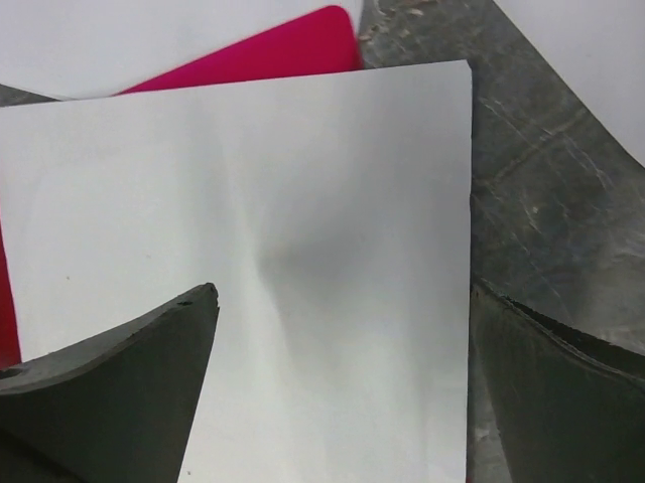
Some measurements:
- distance from camera to point column 643, row 77 (inches): 4.9
- point column 33, row 436 distance to camera (inches): 2.6
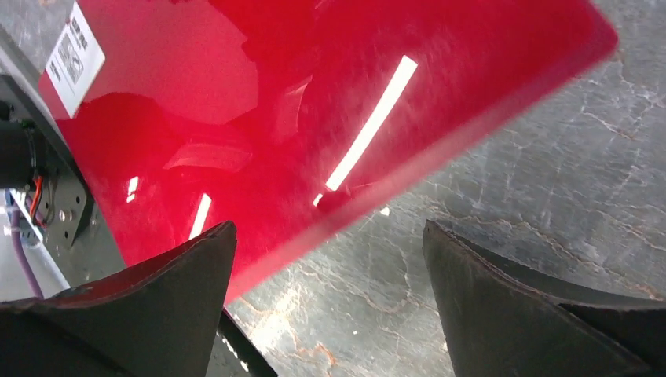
- distance from camera to point column 261, row 83 (inches): 7.5
- point column 365, row 133 distance to camera (inches): 6.4
